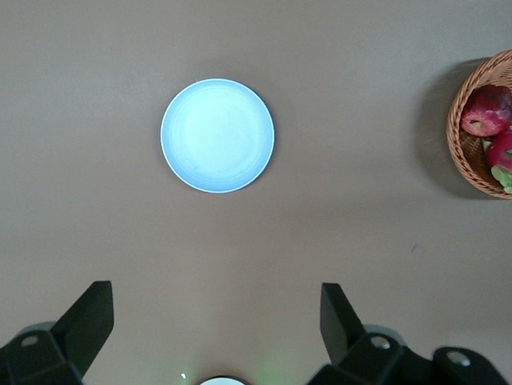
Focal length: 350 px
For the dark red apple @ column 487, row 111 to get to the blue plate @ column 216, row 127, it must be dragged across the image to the left.
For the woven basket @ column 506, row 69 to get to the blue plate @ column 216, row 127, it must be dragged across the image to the left.
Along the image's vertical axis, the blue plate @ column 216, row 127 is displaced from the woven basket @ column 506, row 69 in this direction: down.
